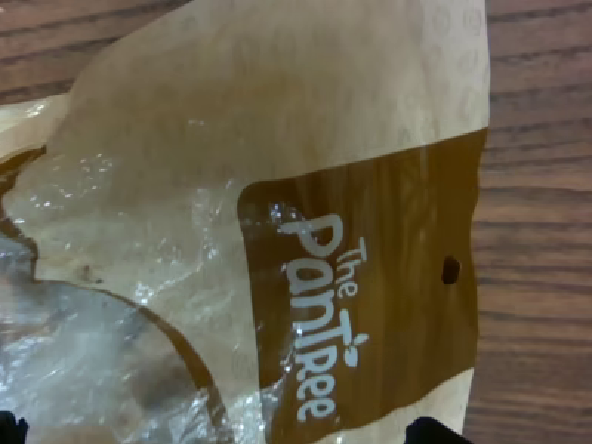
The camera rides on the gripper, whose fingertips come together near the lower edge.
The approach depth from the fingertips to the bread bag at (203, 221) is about 5.0 cm.
